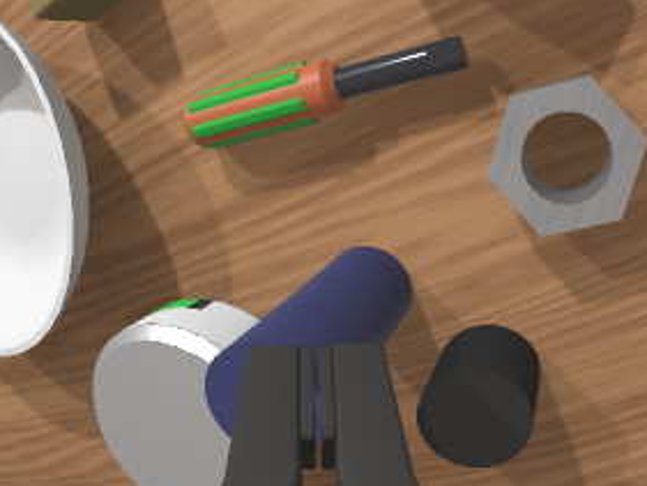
Give me the range from the camera to the cylinder at (x=316, y=319). (Unit: centimeters) Digits only. -> 14.9
Say how far the can at (x=169, y=401) is from the nut at (x=579, y=199). (Unit: centimeters) Digits only. -> 14.7
Range to the can at (x=169, y=401)? (Unit: centimeters) Digits only. -> 20.7
What distance is there between the cylinder at (x=316, y=319) and the screwdriver at (x=309, y=93)? (Unit: centimeters) Digits only. -> 6.7
How long would a straight line from the point at (x=482, y=67) to the point at (x=58, y=358) be? (Unit: centimeters) Digits only. -> 22.8
Is the screwdriver at (x=309, y=93) located more distant from the camera compared to the point at (x=236, y=146)? -> Nope
In three-dimensional space, how far apart are the cap at (x=482, y=397) and the point at (x=383, y=240)? (Unit: centimeters) Digits only. -> 6.0
